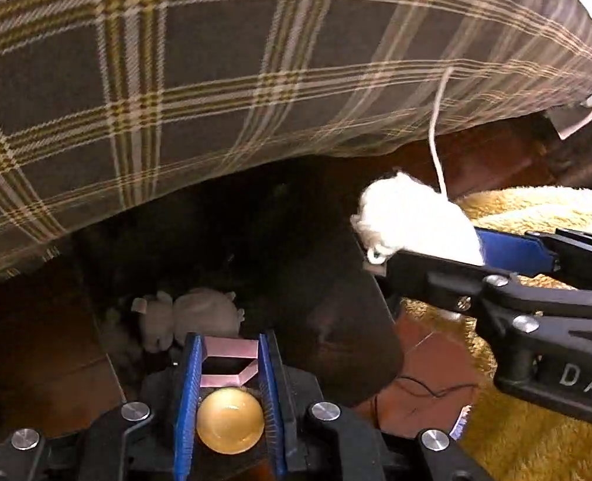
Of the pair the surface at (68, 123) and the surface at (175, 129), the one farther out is the surface at (175, 129).
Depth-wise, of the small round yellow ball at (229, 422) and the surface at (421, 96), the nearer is the small round yellow ball at (229, 422).
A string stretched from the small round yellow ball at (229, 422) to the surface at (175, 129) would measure 0.085 metres.
